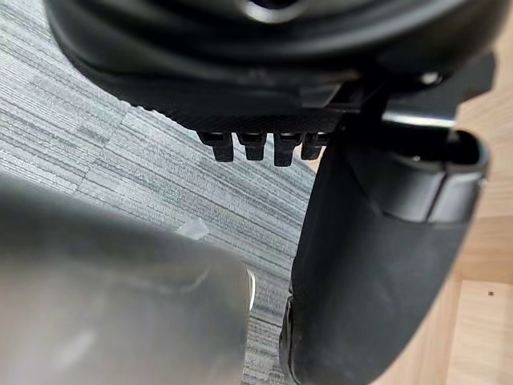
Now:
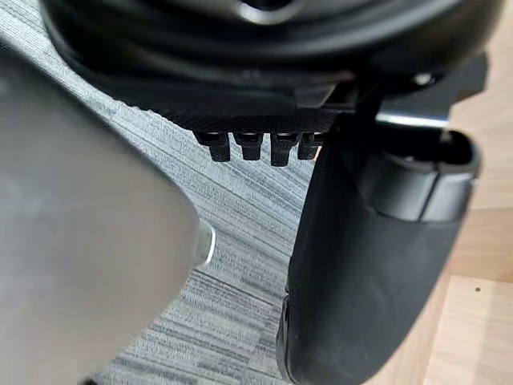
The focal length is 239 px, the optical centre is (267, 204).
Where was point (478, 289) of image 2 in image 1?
[491, 294]
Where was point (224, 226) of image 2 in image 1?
[229, 249]
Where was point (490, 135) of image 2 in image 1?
[501, 144]
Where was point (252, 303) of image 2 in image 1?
[262, 328]
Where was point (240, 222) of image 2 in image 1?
[245, 243]
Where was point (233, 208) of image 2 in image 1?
[236, 228]
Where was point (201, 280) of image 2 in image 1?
hidden
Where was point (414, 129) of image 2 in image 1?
on the gripper
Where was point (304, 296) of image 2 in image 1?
on the gripper
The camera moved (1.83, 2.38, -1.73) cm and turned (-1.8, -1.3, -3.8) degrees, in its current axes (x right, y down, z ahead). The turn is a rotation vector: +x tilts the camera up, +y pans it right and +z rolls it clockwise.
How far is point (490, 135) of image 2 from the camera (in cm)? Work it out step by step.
Same point in image 1: (501, 144)
Lens distortion: small
Corrected for the turn = (501, 144) rotated by (1.8, 1.3, 3.8) degrees = (518, 151)
Disparity in x = 518 - 490 = 28 px
Pixels from centre = 518 - 267 = 251 px
Depth = (focal length × move right - pixels from centre × move ahead) / disparity = (239 × 1.83 - 251 × (-1.73)) / 28 = (437.37 - (-434.23)) / 28 = 871.6 / 28 = 31.1 cm
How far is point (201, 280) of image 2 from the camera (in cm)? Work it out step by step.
Same point in image 1: hidden, so can't triangulate
Depth by eye ≈ 48.8 cm
